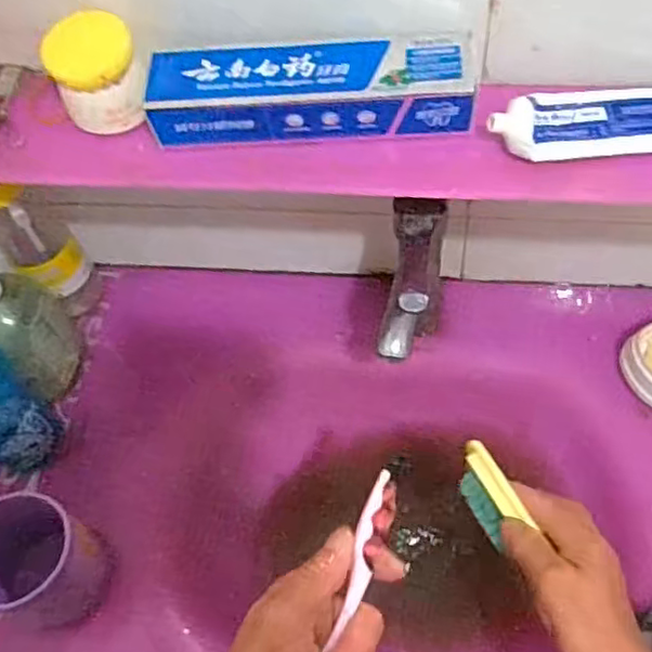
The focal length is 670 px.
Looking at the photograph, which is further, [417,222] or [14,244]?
[14,244]

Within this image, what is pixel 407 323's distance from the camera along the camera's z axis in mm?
538

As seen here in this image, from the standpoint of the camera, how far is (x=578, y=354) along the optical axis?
26.15 inches

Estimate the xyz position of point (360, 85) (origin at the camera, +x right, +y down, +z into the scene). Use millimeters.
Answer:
(23, -156, 444)

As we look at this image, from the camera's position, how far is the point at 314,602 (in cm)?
34.2

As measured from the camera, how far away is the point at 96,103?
0.473 meters

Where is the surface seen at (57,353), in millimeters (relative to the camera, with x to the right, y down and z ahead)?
(-244, 26, 628)

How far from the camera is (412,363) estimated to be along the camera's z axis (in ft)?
2.372

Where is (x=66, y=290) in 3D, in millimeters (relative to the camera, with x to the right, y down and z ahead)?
(-252, -33, 674)

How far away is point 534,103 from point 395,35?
10.5cm

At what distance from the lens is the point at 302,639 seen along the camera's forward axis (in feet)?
1.109

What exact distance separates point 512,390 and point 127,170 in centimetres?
42.2

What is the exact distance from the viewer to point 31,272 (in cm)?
63.6

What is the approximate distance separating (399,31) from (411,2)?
0.022m

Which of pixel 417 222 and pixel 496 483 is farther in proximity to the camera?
pixel 417 222

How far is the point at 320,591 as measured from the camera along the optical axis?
344 mm

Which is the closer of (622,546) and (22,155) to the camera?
(22,155)

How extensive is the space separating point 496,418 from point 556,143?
331 millimetres

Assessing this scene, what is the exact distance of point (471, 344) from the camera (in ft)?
2.328

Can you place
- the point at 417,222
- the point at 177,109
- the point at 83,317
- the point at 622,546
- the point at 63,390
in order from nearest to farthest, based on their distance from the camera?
the point at 177,109
the point at 417,222
the point at 622,546
the point at 63,390
the point at 83,317

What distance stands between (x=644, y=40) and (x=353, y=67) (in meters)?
0.198

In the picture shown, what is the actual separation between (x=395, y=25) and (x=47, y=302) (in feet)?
1.229

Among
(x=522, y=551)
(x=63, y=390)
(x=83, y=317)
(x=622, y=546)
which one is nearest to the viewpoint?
(x=522, y=551)
